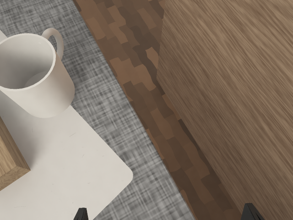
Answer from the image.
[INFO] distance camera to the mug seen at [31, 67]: 37 centimetres
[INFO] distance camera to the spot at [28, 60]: 35 centimetres
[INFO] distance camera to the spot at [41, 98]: 31 centimetres
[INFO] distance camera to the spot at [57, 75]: 31 centimetres
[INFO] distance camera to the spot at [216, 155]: 95 centimetres
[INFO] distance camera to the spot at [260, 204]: 79 centimetres
